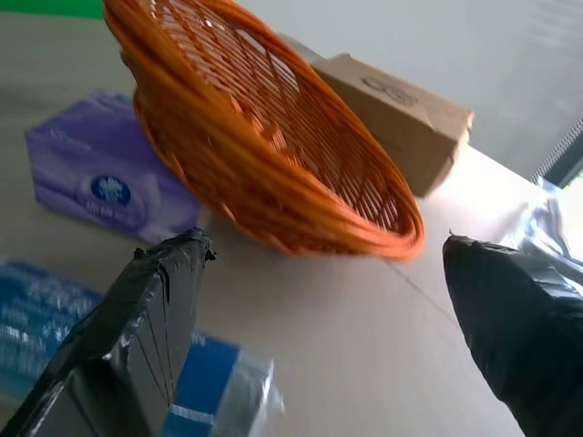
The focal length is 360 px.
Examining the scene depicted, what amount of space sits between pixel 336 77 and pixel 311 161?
0.424 feet

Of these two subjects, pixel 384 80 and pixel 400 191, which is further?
pixel 384 80

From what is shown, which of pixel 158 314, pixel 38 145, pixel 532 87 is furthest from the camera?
pixel 532 87

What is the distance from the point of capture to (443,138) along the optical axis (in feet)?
1.262

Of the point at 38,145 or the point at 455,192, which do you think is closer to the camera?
the point at 38,145

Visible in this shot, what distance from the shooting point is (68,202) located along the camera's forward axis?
8.26 inches

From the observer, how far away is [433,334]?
9.74 inches

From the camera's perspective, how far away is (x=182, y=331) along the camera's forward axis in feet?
0.261

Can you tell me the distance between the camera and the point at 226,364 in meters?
0.148

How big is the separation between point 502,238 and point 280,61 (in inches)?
11.21

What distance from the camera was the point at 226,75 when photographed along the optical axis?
30.6cm

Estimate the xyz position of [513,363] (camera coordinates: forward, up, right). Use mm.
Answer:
(71, -29, 45)

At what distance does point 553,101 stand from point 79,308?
1091 mm

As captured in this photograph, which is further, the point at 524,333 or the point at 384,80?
the point at 384,80

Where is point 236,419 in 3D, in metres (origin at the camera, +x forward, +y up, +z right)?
(0.144, -0.081, -0.020)

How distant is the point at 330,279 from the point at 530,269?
0.640ft

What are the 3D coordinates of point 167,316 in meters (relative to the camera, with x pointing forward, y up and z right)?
(0.070, -0.019, -0.023)

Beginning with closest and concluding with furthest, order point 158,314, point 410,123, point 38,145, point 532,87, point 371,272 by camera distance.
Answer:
point 158,314 → point 38,145 → point 371,272 → point 410,123 → point 532,87

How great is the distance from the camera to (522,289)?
70mm

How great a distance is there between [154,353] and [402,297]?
235mm

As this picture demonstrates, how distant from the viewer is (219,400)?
0.141 meters

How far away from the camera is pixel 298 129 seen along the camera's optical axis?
33.3 cm
